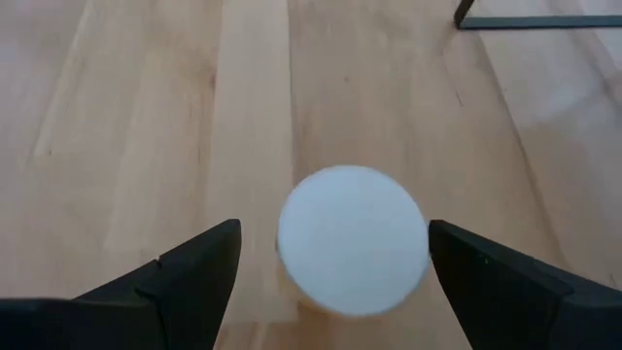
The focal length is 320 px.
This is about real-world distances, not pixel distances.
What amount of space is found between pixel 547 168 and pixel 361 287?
0.531ft

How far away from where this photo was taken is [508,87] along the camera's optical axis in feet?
0.674

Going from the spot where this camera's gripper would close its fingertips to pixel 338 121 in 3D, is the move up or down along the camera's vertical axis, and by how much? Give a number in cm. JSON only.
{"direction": "up", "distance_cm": 5.1}

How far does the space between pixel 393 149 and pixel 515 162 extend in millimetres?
72

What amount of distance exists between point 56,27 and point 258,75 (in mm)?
136

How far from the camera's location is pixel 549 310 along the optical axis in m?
0.060

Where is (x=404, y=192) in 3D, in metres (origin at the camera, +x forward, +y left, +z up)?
(0.095, -0.029, -0.005)

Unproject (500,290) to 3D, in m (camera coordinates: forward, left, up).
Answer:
(0.073, -0.045, -0.027)

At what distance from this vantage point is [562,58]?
0.219 m

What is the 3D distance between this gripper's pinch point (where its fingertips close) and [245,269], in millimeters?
61

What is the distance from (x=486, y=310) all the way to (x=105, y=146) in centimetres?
18.7

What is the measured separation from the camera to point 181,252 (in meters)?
0.077

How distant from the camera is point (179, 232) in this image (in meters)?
0.153

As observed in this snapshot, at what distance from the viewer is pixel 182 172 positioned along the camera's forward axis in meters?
0.166

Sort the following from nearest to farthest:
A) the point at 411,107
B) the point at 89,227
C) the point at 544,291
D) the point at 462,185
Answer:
the point at 544,291
the point at 89,227
the point at 462,185
the point at 411,107

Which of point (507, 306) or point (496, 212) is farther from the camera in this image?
point (496, 212)

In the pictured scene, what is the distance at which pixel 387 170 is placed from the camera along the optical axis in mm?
174

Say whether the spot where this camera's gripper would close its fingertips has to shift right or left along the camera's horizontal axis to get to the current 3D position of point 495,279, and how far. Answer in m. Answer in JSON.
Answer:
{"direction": "right", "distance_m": 0.034}

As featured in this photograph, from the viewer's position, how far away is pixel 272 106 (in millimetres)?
187

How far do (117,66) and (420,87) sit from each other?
0.190 m

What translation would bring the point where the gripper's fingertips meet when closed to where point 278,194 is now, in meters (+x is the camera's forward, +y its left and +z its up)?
(0.056, 0.026, 0.009)

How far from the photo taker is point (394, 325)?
14.2cm

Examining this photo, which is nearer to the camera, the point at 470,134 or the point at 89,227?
the point at 89,227

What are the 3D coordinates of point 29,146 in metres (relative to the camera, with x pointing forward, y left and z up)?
(0.167, 0.149, 0.016)

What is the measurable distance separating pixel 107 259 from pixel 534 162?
23.3 centimetres

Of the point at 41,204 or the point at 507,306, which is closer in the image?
the point at 507,306

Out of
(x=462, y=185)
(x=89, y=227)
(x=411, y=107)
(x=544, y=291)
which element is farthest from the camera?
(x=411, y=107)
